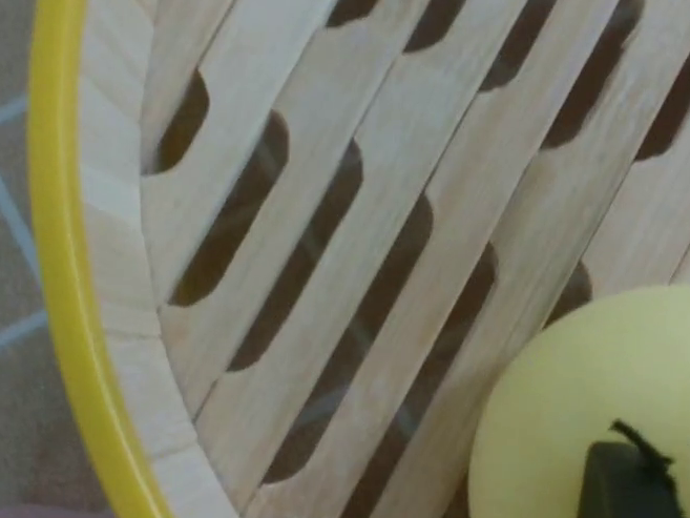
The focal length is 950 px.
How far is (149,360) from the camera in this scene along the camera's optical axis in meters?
0.141

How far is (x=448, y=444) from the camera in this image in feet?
0.474

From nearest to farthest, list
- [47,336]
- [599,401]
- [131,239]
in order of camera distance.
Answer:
1. [599,401]
2. [131,239]
3. [47,336]

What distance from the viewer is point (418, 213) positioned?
15.1cm

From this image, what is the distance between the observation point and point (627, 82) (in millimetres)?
154

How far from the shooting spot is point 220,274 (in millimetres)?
149

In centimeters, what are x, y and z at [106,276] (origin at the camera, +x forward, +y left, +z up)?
(13.1, 3.3, -0.2)

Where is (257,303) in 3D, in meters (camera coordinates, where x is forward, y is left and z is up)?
(0.147, 0.014, -0.007)

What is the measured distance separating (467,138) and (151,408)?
65mm

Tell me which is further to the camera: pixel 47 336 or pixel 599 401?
pixel 47 336

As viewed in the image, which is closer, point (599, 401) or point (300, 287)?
point (599, 401)

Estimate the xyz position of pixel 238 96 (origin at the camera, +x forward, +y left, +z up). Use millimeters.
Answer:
(149, 17, 25)

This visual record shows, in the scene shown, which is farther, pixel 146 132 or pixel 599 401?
pixel 146 132

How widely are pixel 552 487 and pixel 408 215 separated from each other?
51 mm

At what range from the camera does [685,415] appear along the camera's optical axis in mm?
111

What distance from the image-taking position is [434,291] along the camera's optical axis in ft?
0.490

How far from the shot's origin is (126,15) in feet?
0.443

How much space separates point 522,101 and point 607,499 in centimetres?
7.4

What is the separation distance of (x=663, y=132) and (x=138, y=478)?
9.8 centimetres

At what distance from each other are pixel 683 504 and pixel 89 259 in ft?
0.255

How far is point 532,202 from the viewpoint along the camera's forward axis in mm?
152

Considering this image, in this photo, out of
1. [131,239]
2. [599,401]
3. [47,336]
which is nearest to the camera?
[599,401]
